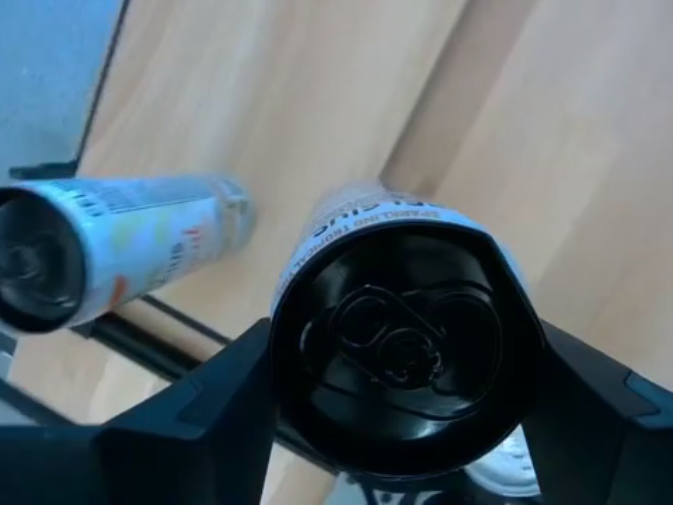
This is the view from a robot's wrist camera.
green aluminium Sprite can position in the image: can't see any green aluminium Sprite can
the point at <209, 138> / the point at <476, 110> distance (cm): 18.4
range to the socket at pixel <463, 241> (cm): no socket in this image
the point at <282, 76> camera distance (cm): 29.1
